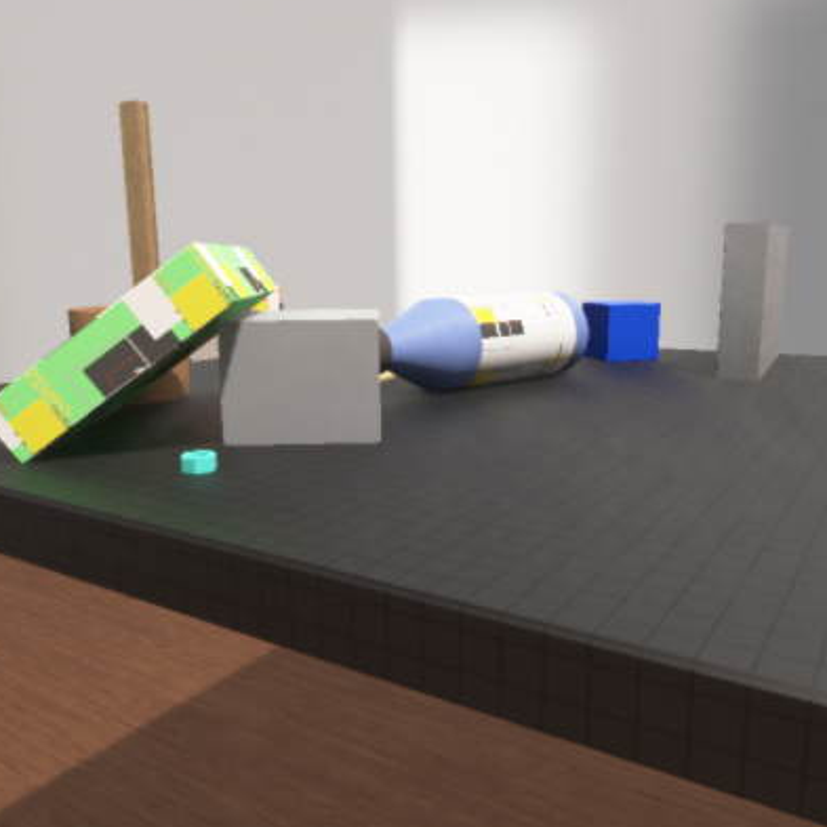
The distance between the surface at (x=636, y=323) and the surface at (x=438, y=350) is 25.0 cm.
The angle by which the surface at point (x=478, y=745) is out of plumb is 90°.
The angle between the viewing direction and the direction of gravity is 79°.
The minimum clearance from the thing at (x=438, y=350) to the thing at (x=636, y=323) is 8.0 cm.
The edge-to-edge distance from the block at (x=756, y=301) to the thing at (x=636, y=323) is 6.2 cm.
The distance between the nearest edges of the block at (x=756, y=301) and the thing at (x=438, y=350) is 9.1 cm.
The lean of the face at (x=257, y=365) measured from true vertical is 0°.
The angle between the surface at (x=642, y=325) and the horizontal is 90°.
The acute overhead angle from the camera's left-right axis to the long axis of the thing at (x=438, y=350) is 41°.
